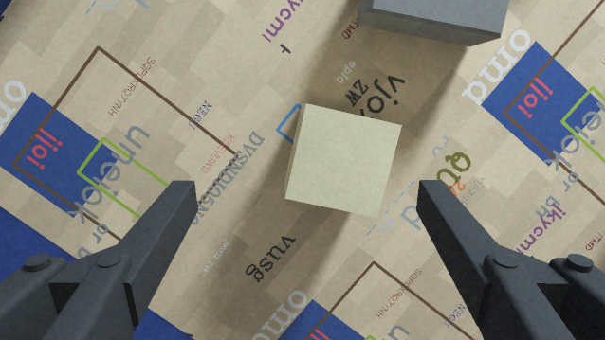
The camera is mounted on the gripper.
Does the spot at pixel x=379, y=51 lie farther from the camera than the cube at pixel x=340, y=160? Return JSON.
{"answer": true}
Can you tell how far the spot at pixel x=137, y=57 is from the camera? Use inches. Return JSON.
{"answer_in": 7.5}
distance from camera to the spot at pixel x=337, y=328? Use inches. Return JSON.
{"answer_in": 8.7}
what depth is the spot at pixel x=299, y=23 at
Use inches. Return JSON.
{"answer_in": 7.6}
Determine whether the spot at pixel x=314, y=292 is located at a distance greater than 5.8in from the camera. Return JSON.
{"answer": true}
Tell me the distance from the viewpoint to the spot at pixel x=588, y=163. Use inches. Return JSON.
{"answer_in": 8.3}
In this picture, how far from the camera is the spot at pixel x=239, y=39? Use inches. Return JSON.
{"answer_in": 7.6}
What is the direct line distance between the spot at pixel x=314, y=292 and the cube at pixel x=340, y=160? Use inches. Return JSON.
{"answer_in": 3.5}
